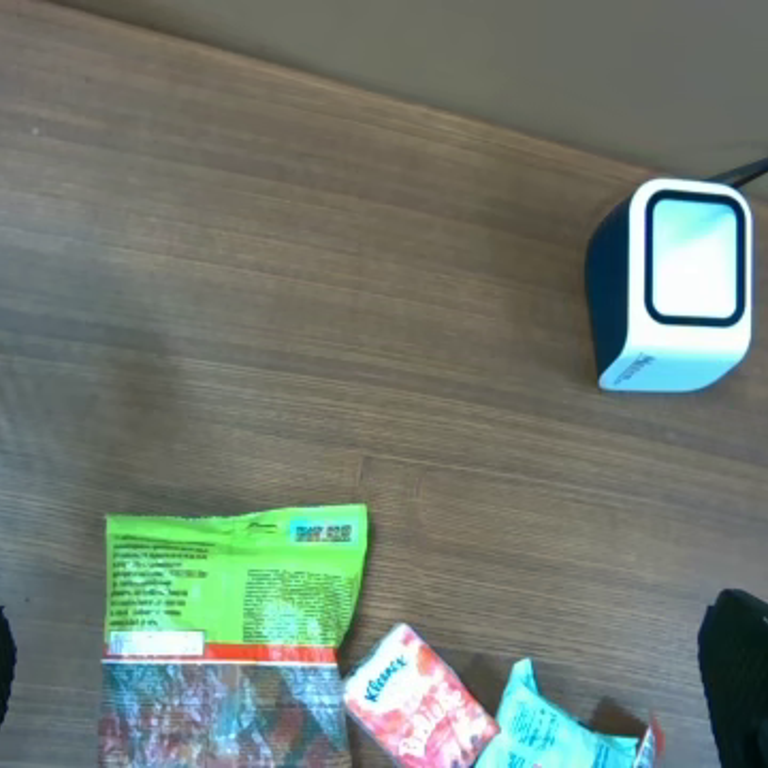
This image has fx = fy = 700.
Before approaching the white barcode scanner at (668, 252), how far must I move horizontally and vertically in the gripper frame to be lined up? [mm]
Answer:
Move 192 millimetres to the right and 43 millimetres down.
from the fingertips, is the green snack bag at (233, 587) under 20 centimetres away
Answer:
nope
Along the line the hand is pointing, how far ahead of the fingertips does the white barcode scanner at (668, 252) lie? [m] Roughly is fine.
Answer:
0.35 metres ahead.
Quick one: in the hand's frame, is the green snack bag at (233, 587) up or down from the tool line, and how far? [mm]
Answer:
The up/down offset of the green snack bag at (233, 587) from the tool axis, in the tool frame, is 183 millimetres down.
